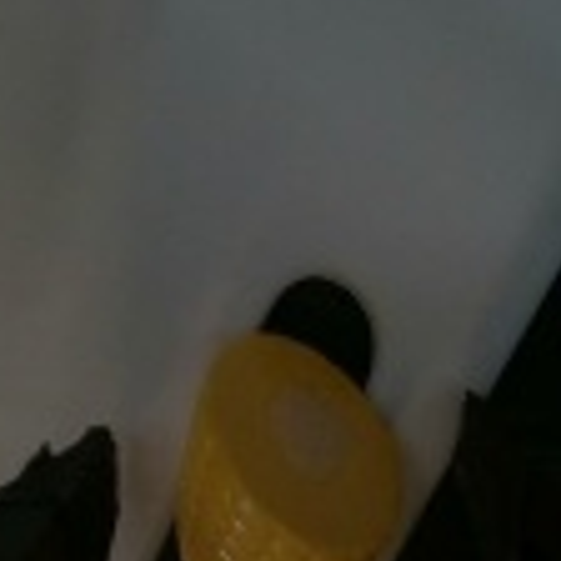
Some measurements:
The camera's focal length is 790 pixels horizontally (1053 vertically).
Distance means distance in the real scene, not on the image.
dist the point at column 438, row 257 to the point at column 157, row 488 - 2.7 inches.
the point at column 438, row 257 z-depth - 6.0 inches.
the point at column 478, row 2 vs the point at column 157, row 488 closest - The point at column 478, row 2.
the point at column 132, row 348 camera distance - 6.3 inches.
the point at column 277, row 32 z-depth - 5.8 inches.
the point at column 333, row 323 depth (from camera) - 6.1 inches.
